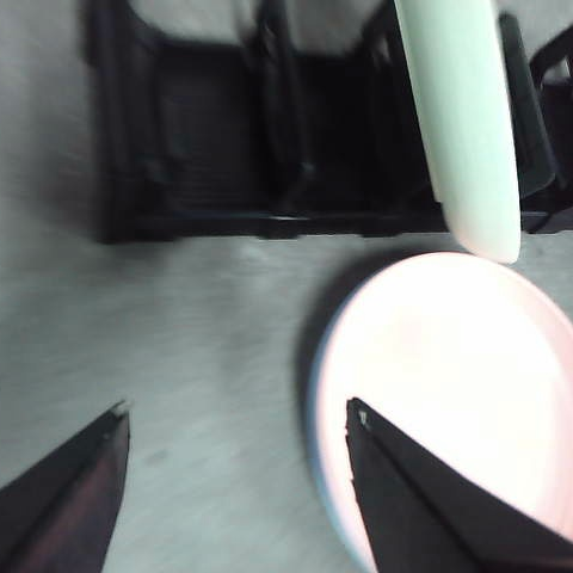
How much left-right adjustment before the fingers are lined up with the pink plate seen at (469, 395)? 14 cm right
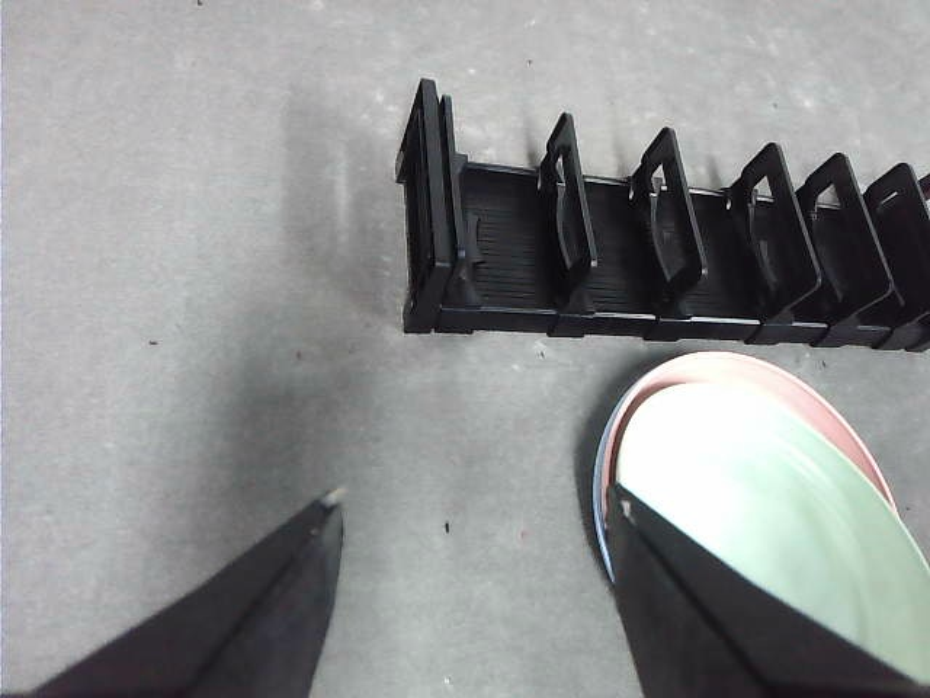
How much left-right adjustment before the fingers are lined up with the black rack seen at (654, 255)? 12 cm right
